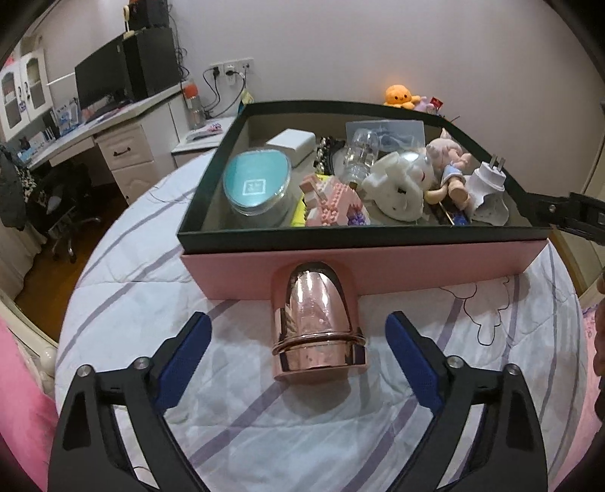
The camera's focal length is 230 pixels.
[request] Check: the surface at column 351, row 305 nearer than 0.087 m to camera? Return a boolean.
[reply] False
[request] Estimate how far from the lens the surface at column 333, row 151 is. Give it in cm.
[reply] About 25.3 cm from the camera.
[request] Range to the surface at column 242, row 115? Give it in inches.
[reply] 9.2 in, roughly.
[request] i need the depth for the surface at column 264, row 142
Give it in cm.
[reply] 28.1 cm, roughly.
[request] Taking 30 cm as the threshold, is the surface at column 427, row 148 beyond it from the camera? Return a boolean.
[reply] False
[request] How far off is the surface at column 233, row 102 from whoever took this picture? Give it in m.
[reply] Around 1.099 m.
